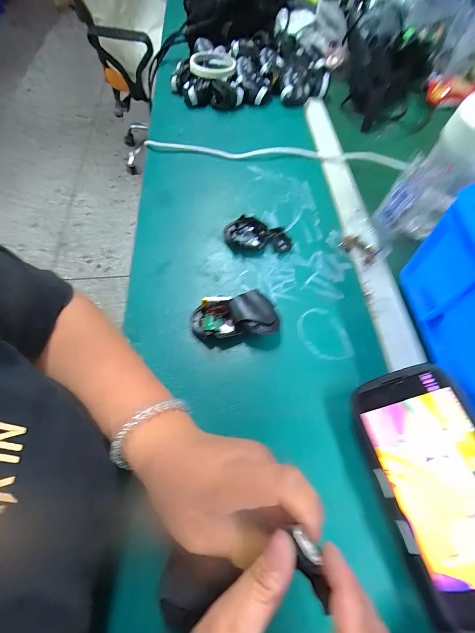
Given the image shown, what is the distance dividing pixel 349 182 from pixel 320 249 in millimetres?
186

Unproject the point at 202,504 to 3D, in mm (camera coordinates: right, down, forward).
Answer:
(-21, 111, 167)

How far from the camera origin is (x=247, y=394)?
31.5 cm

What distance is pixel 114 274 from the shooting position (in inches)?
51.08

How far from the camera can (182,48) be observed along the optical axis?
675 millimetres

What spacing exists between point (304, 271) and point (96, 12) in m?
1.224

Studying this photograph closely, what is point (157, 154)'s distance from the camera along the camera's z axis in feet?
1.642

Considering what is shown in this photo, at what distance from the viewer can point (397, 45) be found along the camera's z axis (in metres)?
0.618

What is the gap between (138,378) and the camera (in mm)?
258

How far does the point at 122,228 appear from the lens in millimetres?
1458

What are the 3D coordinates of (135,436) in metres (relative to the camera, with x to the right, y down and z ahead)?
(-0.077, 0.091, 0.213)

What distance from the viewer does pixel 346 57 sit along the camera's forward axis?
646mm

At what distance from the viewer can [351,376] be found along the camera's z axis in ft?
0.990

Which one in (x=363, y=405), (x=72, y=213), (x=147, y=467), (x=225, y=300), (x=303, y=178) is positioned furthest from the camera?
(x=72, y=213)

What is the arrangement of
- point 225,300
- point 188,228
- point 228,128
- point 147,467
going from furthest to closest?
point 228,128, point 188,228, point 225,300, point 147,467

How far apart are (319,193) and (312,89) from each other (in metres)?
0.306

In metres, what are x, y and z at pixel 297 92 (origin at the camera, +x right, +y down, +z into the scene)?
(0.123, -0.458, 0.575)

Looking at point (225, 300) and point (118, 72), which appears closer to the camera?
point (225, 300)

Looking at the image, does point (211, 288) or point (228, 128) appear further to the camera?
point (228, 128)

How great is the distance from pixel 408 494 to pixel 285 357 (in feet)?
0.516

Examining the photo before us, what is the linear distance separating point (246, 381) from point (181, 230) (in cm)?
24.3

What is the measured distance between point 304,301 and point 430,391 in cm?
16.0

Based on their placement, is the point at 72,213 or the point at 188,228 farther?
the point at 72,213
